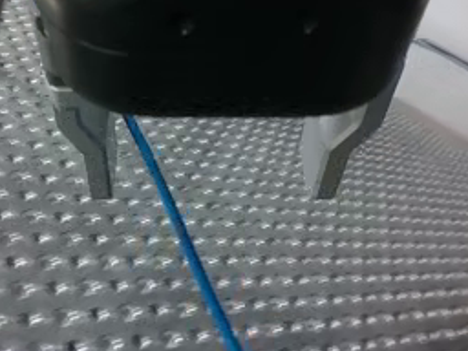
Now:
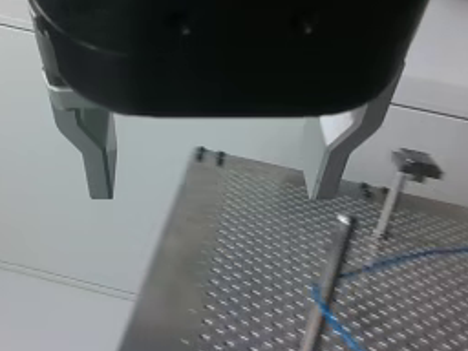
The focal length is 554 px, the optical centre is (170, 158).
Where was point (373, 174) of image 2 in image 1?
hidden
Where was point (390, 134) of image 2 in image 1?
hidden
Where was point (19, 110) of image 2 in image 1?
out of view
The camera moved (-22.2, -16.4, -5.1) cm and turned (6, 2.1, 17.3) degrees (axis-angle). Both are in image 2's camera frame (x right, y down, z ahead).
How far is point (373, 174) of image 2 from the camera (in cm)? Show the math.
Match in image 1: hidden, so can't triangulate
Depth ~ 128.6 cm
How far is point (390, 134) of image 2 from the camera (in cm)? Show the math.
Match in image 1: hidden, so can't triangulate
Depth ~ 124.5 cm
